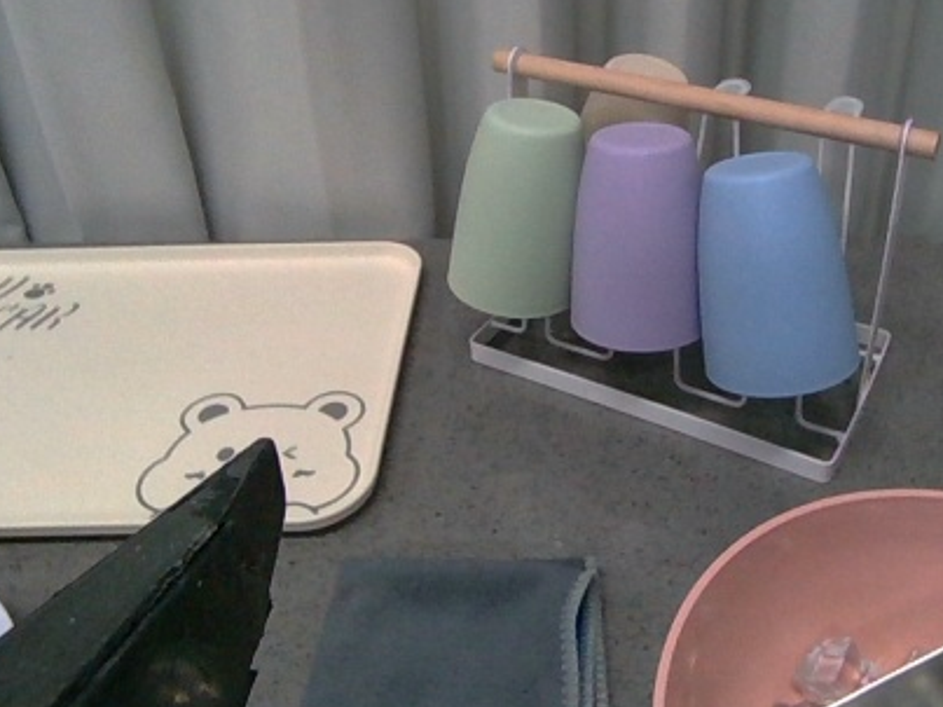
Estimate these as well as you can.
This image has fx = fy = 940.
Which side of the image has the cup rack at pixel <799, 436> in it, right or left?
right
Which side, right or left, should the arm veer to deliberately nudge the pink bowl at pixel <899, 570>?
right
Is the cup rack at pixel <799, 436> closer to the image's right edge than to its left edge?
yes
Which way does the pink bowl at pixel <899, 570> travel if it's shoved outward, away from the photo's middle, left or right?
right
